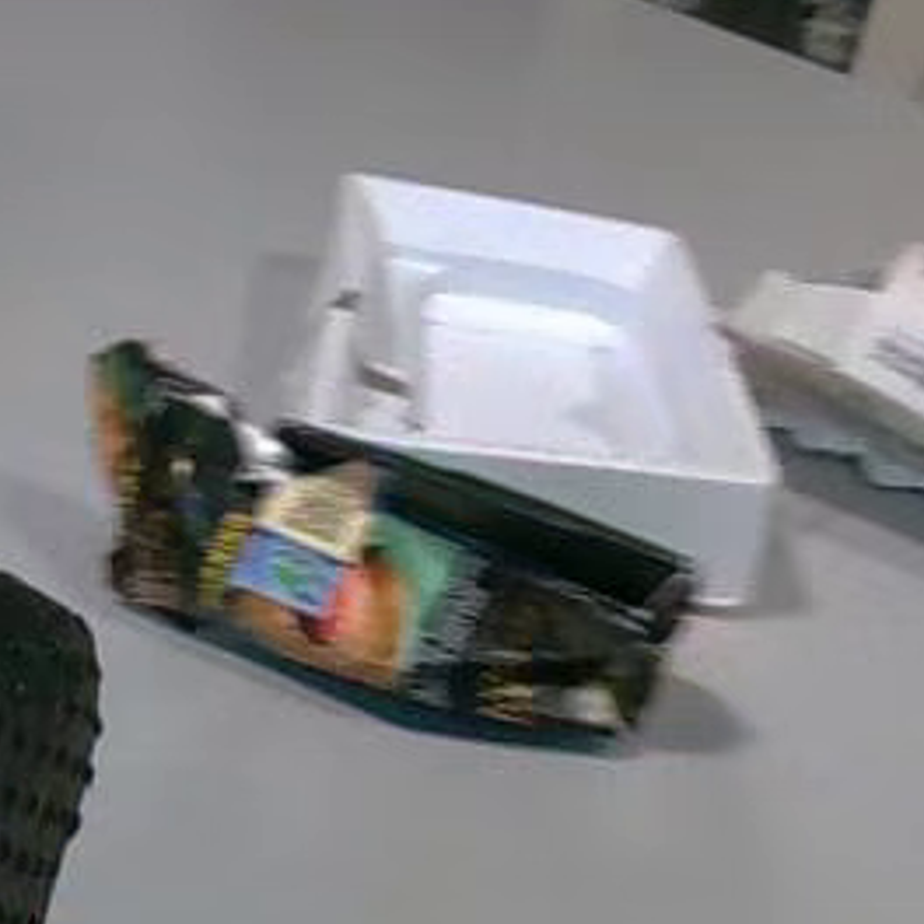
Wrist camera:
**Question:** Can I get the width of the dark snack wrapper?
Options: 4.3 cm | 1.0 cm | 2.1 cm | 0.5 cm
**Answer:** 4.3 cm

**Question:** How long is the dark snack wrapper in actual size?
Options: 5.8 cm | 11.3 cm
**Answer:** 11.3 cm

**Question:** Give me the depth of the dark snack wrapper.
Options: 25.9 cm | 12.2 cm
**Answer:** 25.9 cm

